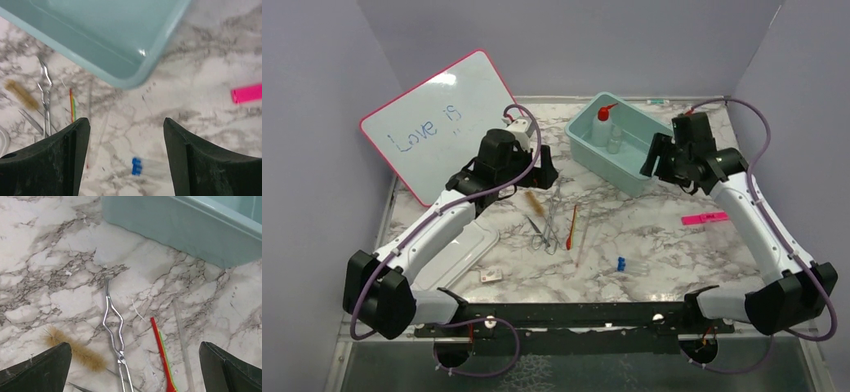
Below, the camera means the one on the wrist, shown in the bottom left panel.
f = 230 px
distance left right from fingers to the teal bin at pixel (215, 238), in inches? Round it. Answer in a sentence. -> Centering the tool tip on the teal bin at pixel (215, 238) calls for a sideways translation of 4 inches right.
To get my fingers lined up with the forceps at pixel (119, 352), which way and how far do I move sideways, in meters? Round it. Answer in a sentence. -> I need to move sideways to line up with the forceps at pixel (119, 352), and the move is 0.03 meters left.
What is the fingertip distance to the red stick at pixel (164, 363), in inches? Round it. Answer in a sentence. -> Distance from the claw tips to the red stick at pixel (164, 363) is estimated at 8 inches.
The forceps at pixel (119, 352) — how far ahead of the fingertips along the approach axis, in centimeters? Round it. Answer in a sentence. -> Along the gripper's pointing direction, the forceps at pixel (119, 352) lies ahead of the fingertips by 9 centimeters.
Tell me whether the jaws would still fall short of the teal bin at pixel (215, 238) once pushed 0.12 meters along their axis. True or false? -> True.
